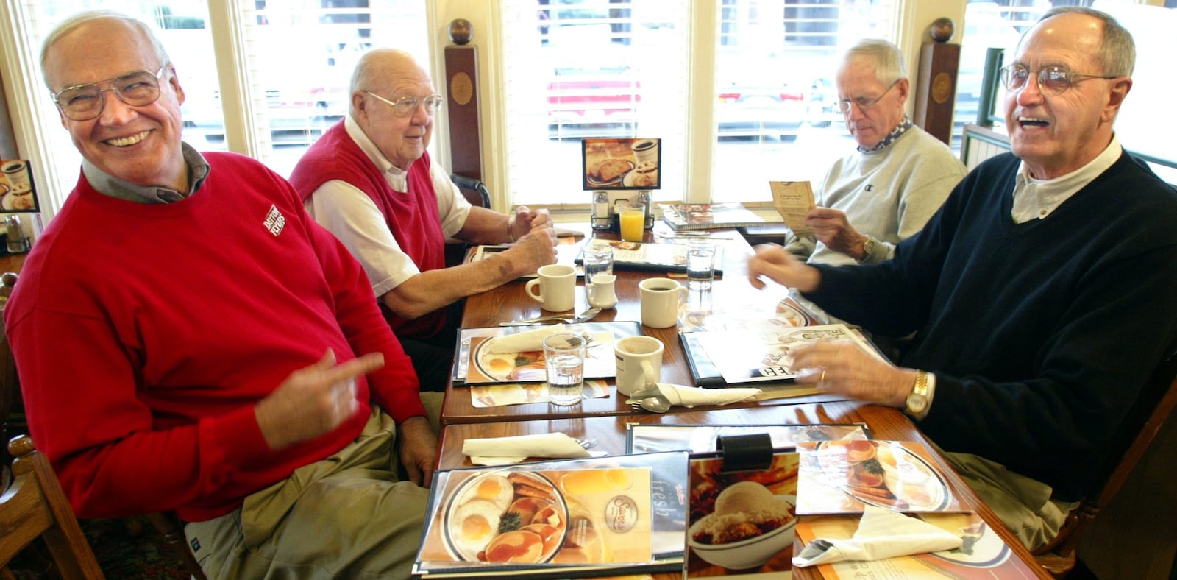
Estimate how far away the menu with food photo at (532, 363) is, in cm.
147.4
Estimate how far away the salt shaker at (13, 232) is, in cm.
265.6
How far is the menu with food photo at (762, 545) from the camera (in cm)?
82.8
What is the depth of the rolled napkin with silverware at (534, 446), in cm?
110.0
